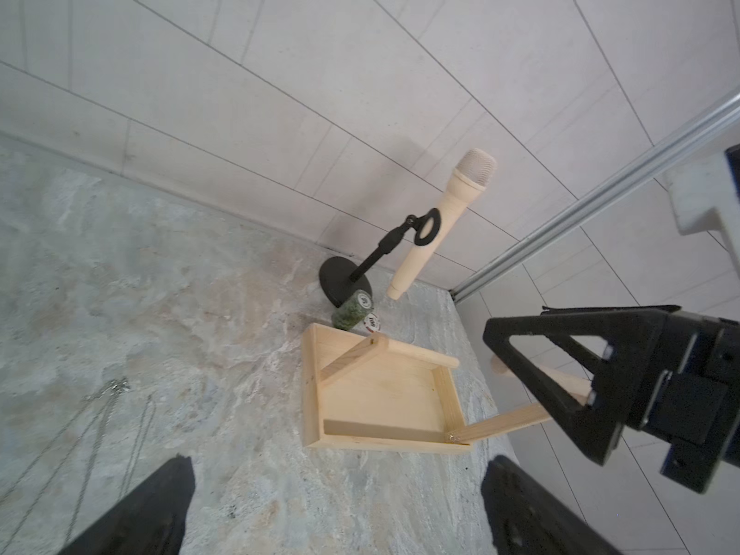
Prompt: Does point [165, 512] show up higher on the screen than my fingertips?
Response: nope

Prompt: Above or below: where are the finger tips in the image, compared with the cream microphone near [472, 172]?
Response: below

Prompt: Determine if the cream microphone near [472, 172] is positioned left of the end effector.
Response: nope

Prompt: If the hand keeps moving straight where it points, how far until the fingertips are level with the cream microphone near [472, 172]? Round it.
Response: approx. 35 centimeters

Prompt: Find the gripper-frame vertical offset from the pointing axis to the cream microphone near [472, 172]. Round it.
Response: 4 centimeters up

